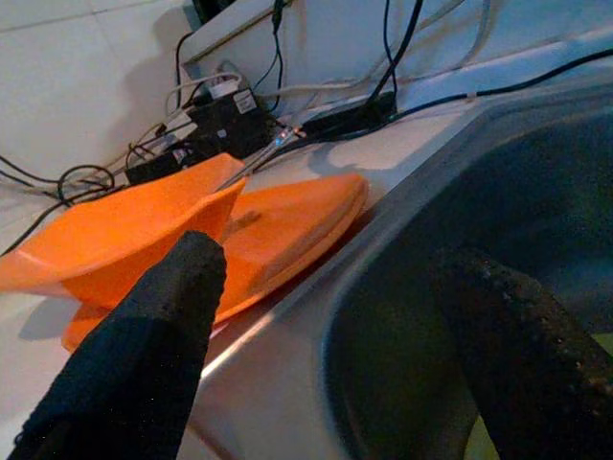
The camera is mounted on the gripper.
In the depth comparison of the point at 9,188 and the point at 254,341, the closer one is the point at 254,341.
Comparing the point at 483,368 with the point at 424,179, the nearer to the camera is the point at 483,368.
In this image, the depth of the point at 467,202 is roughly 30.4 cm.
